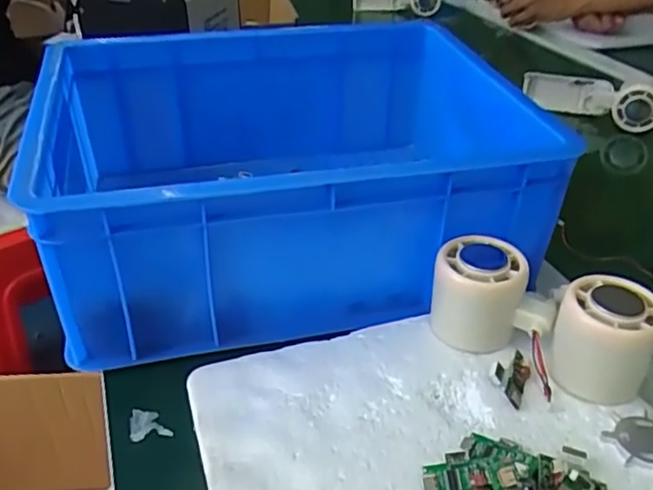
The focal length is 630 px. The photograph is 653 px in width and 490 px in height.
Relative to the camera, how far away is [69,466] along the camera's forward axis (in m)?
1.047

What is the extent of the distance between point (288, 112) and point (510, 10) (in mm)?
594

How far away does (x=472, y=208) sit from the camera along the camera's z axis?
39.9cm

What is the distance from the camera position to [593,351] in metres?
0.346

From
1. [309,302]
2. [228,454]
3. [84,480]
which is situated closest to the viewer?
[228,454]

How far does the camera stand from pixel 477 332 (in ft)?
1.286

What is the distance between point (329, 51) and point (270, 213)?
247 millimetres

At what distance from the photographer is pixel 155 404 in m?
0.373

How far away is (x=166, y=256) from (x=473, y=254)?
186 millimetres

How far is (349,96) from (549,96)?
1.004 feet

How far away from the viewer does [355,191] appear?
1.193 feet

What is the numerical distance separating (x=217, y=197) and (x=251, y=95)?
0.267 metres

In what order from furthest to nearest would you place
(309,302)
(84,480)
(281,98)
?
(84,480)
(281,98)
(309,302)

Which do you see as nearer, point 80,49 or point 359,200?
point 359,200

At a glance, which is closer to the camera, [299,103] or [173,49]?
[173,49]

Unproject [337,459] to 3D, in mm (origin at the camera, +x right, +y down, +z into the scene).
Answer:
(6, 112, 330)

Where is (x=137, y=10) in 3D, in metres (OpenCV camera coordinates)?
(-0.185, -0.230, 0.624)

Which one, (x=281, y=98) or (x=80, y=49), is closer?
(x=80, y=49)

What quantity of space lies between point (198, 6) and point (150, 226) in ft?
1.305

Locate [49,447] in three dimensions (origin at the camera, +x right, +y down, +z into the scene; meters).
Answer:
(-0.444, 0.325, 1.022)

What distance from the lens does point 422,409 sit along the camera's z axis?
36.0 centimetres

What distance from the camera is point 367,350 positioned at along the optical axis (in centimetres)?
39.8

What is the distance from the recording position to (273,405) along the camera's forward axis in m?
0.361
